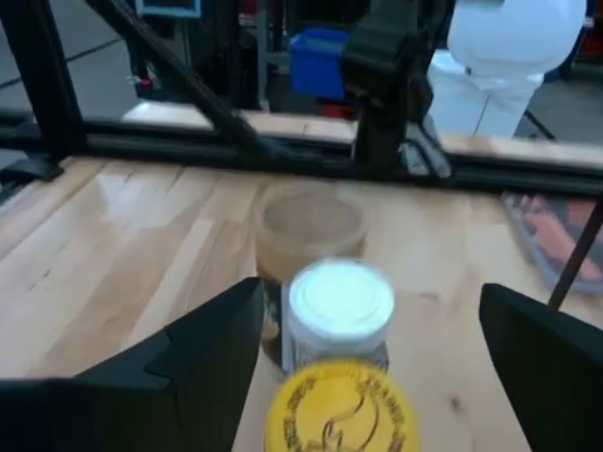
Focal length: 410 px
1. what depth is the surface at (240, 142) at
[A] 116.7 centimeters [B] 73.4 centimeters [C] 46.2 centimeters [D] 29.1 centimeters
C
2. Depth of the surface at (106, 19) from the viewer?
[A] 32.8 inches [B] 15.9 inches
B
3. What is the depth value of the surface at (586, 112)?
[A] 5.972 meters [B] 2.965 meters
B
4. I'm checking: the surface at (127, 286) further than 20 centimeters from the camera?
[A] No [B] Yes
B
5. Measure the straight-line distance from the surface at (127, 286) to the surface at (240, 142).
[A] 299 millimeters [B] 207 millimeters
B
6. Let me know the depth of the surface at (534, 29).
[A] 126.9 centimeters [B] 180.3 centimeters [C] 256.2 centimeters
A
